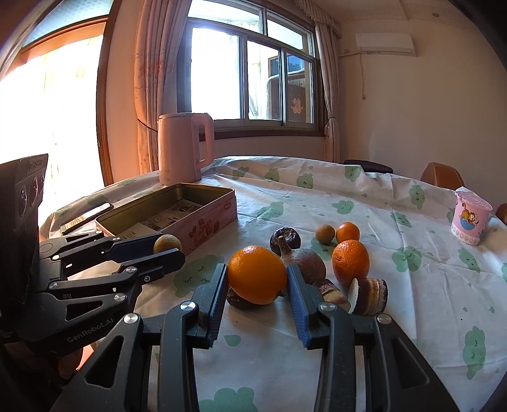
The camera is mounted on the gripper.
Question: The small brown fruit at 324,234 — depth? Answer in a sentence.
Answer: The distance from the camera to the small brown fruit at 324,234 is 0.243 m.

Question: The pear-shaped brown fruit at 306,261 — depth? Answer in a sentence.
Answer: The distance from the camera to the pear-shaped brown fruit at 306,261 is 0.155 m.

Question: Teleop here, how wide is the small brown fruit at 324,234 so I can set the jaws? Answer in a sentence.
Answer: Width-wise, the small brown fruit at 324,234 comes in at 0.026 m.

